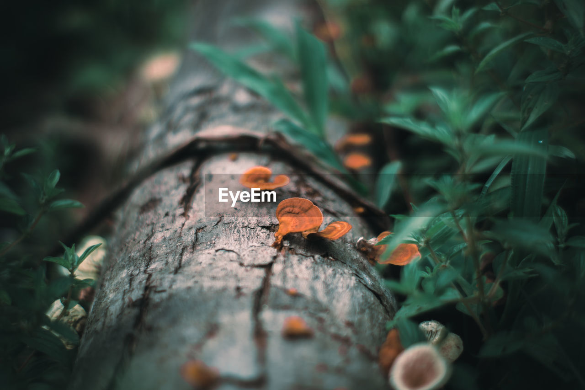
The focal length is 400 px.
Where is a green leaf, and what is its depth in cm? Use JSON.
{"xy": [253, 81], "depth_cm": 38.8}
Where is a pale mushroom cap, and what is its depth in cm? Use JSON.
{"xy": [419, 369], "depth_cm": 20.1}
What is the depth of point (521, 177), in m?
0.26
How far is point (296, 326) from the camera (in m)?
0.20
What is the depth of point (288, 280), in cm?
23.8
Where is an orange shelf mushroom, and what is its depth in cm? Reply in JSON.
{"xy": [305, 221], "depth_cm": 25.3}
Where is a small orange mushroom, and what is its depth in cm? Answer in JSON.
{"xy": [396, 254], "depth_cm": 25.6}
